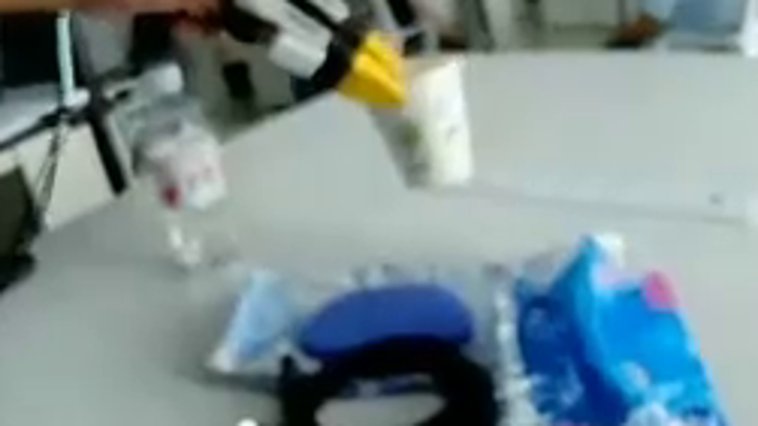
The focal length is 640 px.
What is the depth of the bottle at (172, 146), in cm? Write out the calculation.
Physical span: about 16.7 cm
Edge pixels: (145, 77), (218, 260)
Span in pixels = sqrt((218 - 145)^2 + (260 - 77)^2) = 197 px
Depth = focal length * physical span / span in pixels = 640 * 16.7 / 197 = 54.3 cm
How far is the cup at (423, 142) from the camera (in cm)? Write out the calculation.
Physical span: about 8.5 cm
Edge pixels: (414, 63), (429, 186)
Span in pixels = sqrt((429 - 414)^2 + (186 - 63)^2) = 124 px
Depth = focal length * physical span / span in pixels = 640 * 8.5 / 124 = 43.9 cm
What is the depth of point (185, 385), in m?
0.394
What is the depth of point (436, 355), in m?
0.342
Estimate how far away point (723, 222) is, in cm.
42.4
